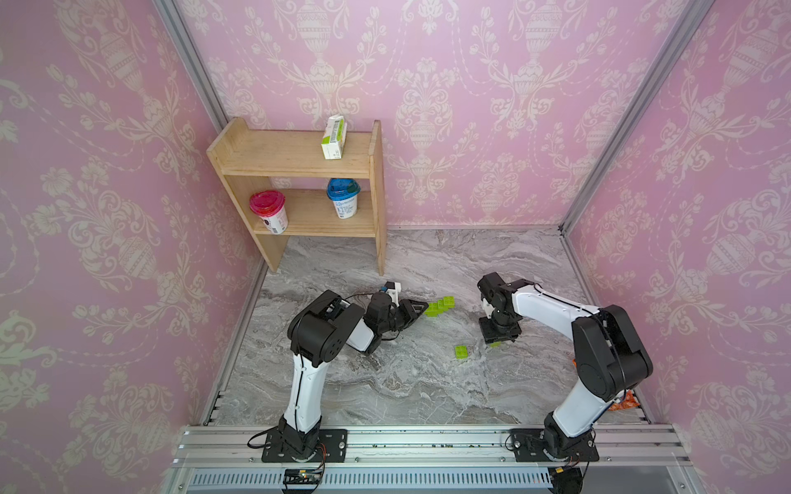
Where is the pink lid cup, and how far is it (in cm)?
(270, 205), 83.8 cm
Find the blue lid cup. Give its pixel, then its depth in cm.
(343, 192), 88.9 cm
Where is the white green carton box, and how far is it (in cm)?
(333, 141), 76.2 cm
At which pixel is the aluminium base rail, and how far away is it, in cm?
(470, 457), 74.5 cm
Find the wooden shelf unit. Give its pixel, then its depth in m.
(280, 184), 1.107 m
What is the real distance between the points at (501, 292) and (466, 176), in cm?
51.4
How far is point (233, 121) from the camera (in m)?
0.815
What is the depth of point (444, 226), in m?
1.255
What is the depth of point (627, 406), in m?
0.798
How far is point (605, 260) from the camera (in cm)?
103.2
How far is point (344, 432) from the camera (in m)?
0.769
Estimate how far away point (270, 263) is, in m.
1.054
